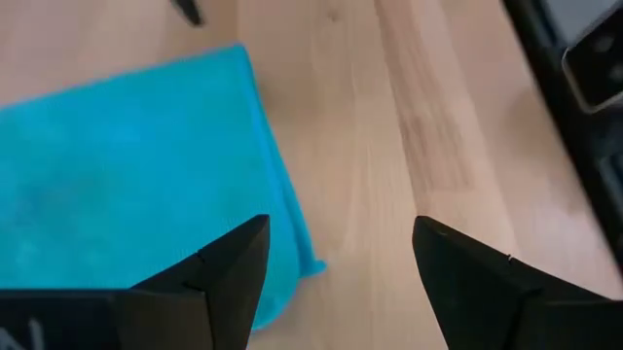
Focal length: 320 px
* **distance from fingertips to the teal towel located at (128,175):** 4.7 in
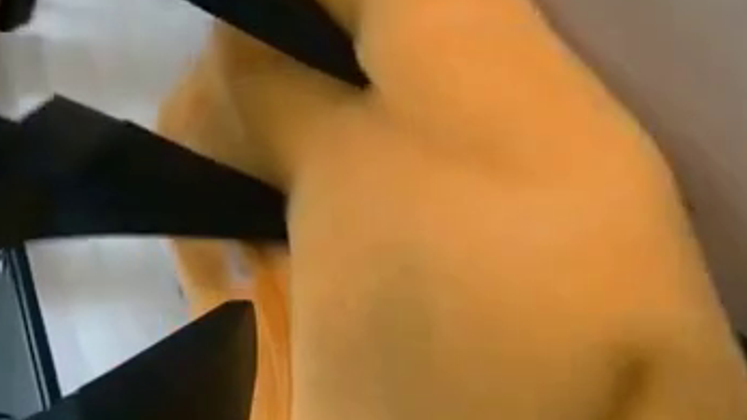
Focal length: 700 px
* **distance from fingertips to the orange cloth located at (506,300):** 0.9 in
